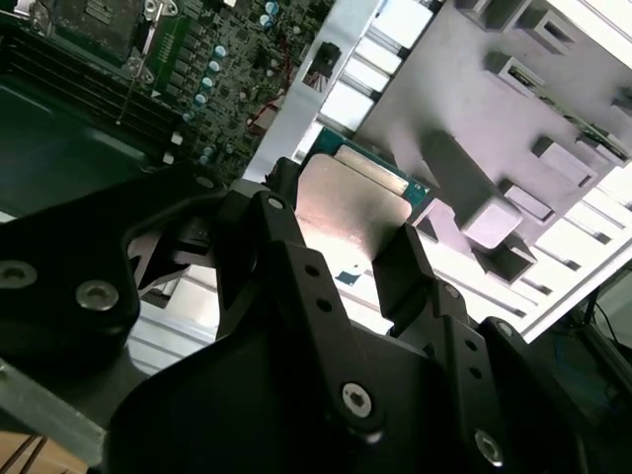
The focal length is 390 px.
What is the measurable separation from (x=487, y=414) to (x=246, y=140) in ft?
0.988

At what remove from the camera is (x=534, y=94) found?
12.11 inches

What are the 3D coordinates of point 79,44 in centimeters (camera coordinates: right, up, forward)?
(-18.3, 14.7, 30.0)

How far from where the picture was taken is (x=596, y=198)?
0.380 metres

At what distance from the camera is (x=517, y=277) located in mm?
374

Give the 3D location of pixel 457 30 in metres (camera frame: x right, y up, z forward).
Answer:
(0.112, 0.160, 0.303)

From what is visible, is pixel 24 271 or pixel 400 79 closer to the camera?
pixel 24 271

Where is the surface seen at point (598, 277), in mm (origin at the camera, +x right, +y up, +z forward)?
(314, -49, 427)

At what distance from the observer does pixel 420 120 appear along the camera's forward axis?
34.0 cm

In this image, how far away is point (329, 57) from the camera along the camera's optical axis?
0.165 m

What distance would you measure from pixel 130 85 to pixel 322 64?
21.9 centimetres

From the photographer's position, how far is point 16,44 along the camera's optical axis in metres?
0.300

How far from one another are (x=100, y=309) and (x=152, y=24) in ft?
0.969

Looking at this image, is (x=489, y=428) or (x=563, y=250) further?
(x=563, y=250)

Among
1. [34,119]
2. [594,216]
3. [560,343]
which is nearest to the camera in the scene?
[34,119]

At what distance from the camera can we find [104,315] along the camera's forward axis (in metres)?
0.063

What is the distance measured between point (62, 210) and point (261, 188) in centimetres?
6.1

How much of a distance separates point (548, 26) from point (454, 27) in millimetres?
66

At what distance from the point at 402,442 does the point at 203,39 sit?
31.2cm

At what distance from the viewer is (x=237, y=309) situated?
0.325 ft

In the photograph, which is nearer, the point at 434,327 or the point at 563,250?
the point at 434,327

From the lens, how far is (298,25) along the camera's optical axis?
0.951 ft

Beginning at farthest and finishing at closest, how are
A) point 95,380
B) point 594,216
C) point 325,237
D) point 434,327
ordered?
point 594,216 → point 325,237 → point 434,327 → point 95,380
